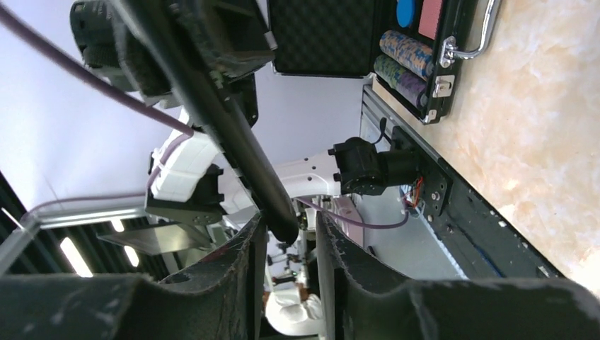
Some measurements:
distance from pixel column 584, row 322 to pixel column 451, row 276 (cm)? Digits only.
49.5
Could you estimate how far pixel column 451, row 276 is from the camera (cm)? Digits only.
46.2
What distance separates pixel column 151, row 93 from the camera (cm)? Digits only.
9.0
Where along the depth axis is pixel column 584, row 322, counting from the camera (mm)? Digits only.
32
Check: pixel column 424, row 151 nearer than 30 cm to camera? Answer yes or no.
No.
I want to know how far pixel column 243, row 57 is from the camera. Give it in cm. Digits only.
10.8
